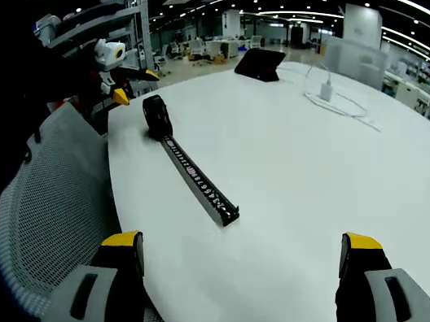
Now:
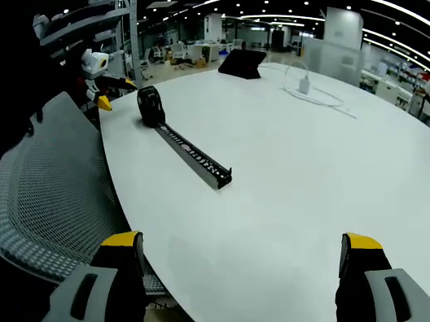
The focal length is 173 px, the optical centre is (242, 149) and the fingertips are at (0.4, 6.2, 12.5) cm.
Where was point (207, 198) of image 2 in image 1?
[210, 236]
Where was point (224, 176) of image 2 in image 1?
[231, 213]
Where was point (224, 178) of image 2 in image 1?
[230, 215]
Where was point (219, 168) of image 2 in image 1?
[226, 203]
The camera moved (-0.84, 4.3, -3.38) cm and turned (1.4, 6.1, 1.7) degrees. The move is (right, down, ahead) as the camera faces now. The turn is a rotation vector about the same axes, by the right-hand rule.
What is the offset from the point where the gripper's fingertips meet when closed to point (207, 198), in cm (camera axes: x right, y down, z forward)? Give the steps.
Same point in image 1: (210, 236)
Lens distortion: too large to triangulate
Depth ≈ 20.4 cm
Right of the camera ≈ -4.3 cm
Down from the camera ≈ 6.1 cm
From the fingertips = (right, down, depth) - fingertips = (-4.3, 6.1, 20.4) - (0.4, 6.2, 12.5) = (-4.7, -0.1, 7.9) cm
Between the fingers? no
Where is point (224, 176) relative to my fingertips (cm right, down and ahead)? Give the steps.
Same point in image 1: (231, 213)
Lens distortion: small
With the camera's turn undone = (231, 213) rotated by (-1.4, -6.1, -1.7) degrees = (214, 219)
Parallax in y = 219 - 176 = 43 px
Pixels from centre = 219 - 149 = 70 px
Depth = (focal length · move down - pixels from centre · move ahead) / parallax = (173 · 4.3 - 70 · (-3.38)) / 43 = (743.9 - (-236.6)) / 43 = 980.5 / 43 = 22.8 cm
Right of the camera = (x - centre x) · depth / focal length = (224 - 242) · 22.8 / 173 = -2.4 cm
Down from the camera = (y - centre y) · depth / focal length = (176 - 149) · 22.8 / 173 = 3.6 cm
From the fingertips = (right, down, depth) - fingertips = (-2.4, 3.6, 22.8) - (0.4, 6.2, 12.5) = (-2.8, -2.6, 10.3) cm
Between the fingers? no
